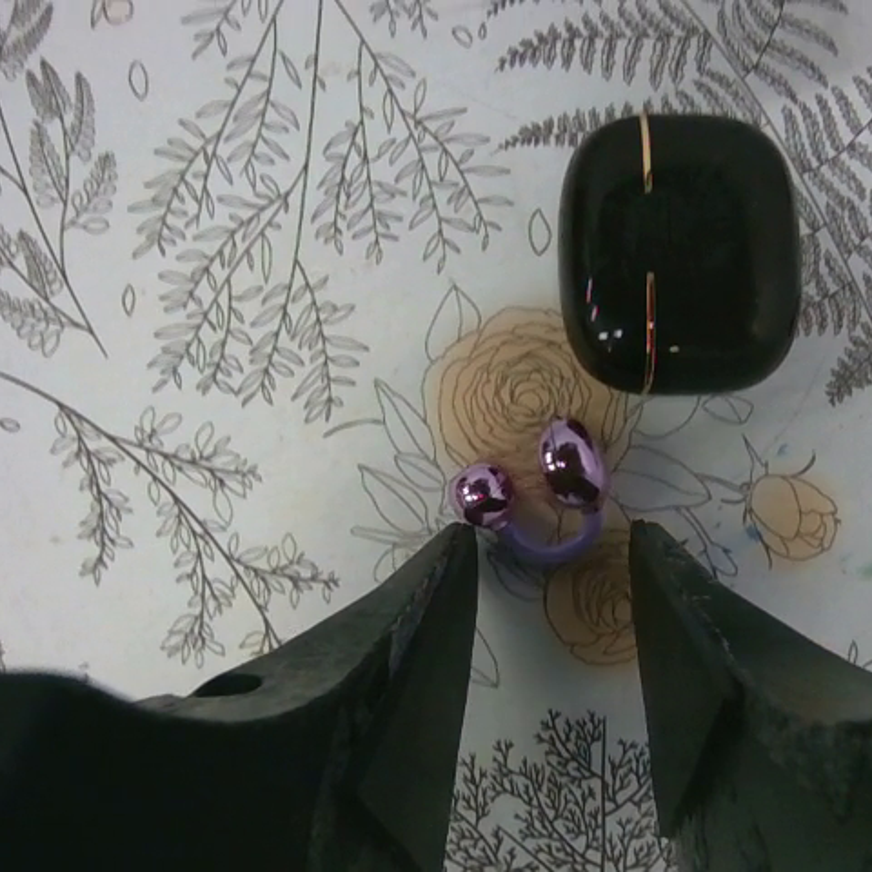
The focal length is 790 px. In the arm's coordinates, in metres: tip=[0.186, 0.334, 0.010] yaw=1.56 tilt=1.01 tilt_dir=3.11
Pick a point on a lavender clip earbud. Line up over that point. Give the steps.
Lavender clip earbud: pixel (573, 467)
Going straight down, the gripper lands at: (551, 541)
Error right in the image ~ 0.004 m
Error up in the image ~ 0.014 m
Image right, in the arm's axes = (cos(yaw), sin(yaw)) = (cos(1.56), sin(1.56)) = (0.011, 1.000)
Image up, in the arm's axes = (-sin(yaw), cos(yaw)) = (-1.000, 0.011)
Move = error right * image right + error up * image up = 0.004 * (0.011, 1.000) + 0.014 * (-1.000, 0.011) = (-0.014, 0.004) m
Target = tip + move = (0.186, 0.334) + (-0.014, 0.004) = (0.172, 0.338) m
Length of the move = sqrt((-0.014)**2 + 0.004**2) = 0.015 m
Lined up to begin with (within 0.02 m)? 0.015 < 0.02, so yes
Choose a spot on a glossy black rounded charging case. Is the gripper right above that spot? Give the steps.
Glossy black rounded charging case: pixel (700, 231)
Going straight down, the gripper lands at: (551, 541)
Error right in the image ~ 0.026 m
Error up in the image ~ 0.055 m
Image right, in the arm's axes = (cos(yaw), sin(yaw)) = (cos(1.56), sin(1.56)) = (0.011, 1.000)
Image up, in the arm's axes = (-sin(yaw), cos(yaw)) = (-1.000, 0.011)
Move = error right * image right + error up * image up = 0.026 * (0.011, 1.000) + 0.055 * (-1.000, 0.011) = (-0.055, 0.027) m
Target = tip + move = (0.186, 0.334) + (-0.055, 0.027) = (0.131, 0.361) m
Length of the move = sqrt((-0.055)**2 + 0.027**2) = 0.061 m
Lined up (within 0.02 m)? 0.061 >= 0.02, so no
